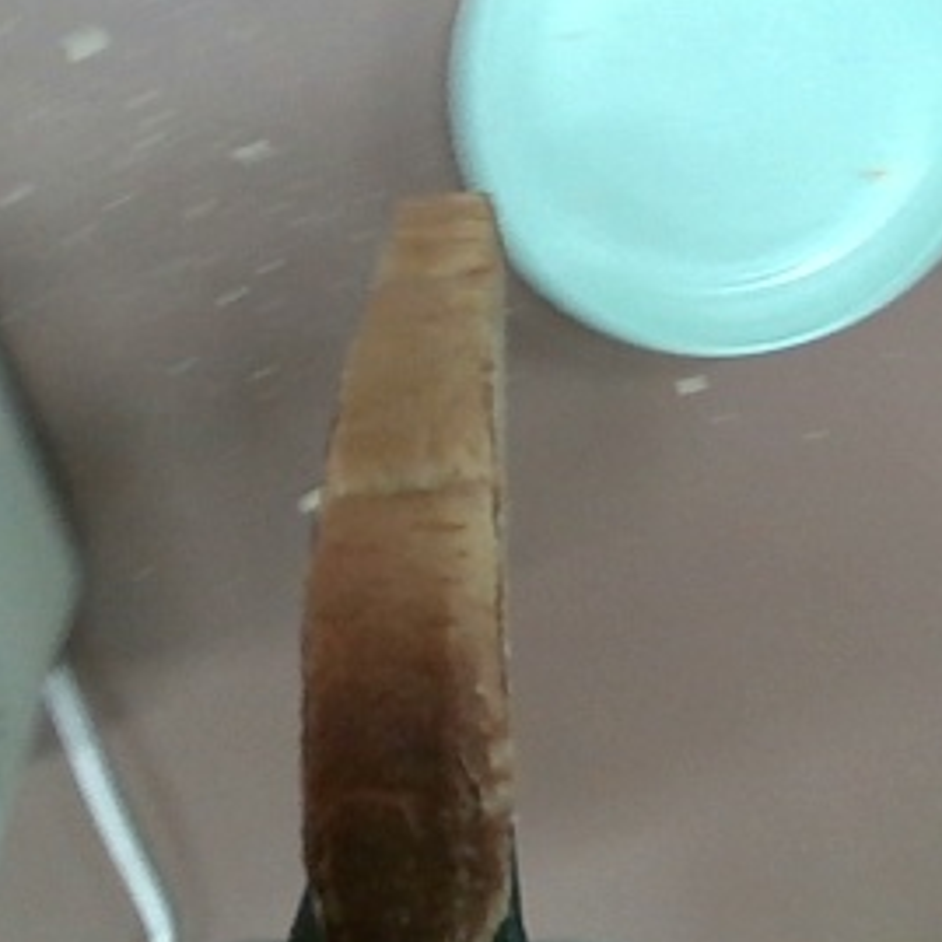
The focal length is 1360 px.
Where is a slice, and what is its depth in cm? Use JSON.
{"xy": [407, 639], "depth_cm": 12.4}
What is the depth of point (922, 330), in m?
0.532
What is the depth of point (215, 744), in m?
0.550
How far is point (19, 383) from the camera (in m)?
0.490
